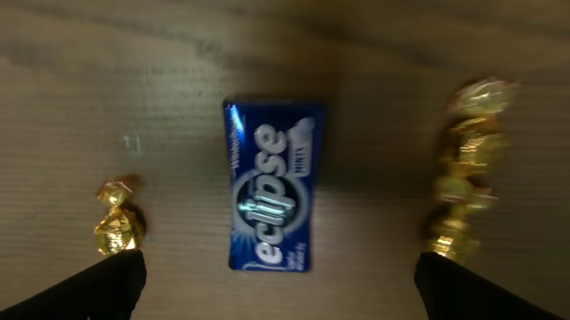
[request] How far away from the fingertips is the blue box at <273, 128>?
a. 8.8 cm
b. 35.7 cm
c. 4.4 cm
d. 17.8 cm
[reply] c
